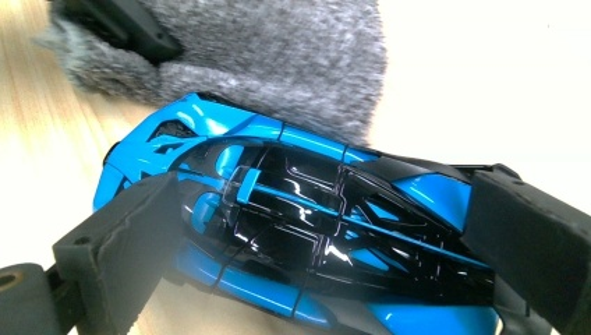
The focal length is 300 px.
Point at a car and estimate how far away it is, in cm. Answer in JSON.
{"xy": [322, 219], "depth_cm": 9.2}
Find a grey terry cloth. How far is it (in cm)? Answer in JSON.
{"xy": [286, 56], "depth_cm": 12.1}
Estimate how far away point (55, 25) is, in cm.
12.6
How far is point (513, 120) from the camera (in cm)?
14.3
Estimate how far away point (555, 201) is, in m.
0.065
